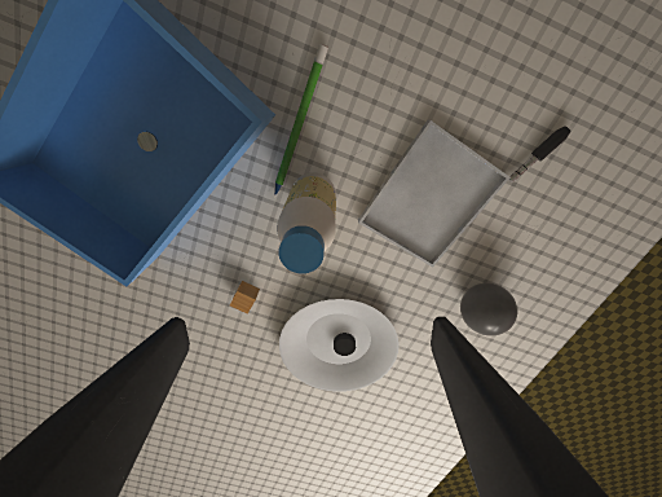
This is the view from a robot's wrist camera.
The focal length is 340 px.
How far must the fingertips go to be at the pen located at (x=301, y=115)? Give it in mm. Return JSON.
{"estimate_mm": 229}
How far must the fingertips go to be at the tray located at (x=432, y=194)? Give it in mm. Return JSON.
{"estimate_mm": 248}
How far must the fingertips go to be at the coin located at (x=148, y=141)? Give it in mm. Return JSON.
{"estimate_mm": 280}
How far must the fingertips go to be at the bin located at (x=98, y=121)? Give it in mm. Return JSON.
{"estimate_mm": 312}
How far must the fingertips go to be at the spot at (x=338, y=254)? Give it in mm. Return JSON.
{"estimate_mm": 241}
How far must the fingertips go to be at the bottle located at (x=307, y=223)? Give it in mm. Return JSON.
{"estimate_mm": 113}
